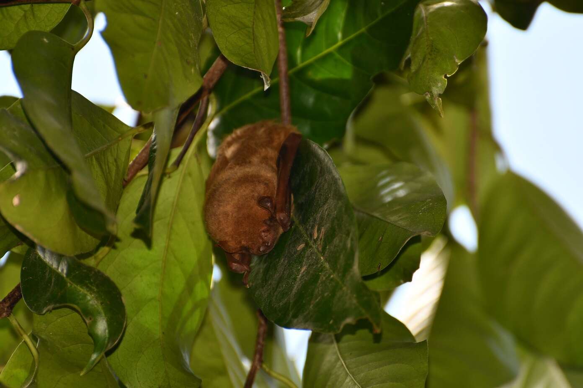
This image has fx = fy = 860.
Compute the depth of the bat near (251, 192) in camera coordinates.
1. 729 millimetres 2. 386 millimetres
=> 2.
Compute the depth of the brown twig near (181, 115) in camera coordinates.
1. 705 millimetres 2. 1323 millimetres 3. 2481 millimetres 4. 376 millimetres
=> 4.
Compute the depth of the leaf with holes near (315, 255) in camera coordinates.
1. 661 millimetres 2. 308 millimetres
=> 2.
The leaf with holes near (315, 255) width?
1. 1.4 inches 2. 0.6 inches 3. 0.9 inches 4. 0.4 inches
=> 1.
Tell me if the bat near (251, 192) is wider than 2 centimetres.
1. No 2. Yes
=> 2.
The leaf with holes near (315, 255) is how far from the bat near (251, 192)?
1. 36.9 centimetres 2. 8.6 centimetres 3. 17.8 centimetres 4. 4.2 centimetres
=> 2.
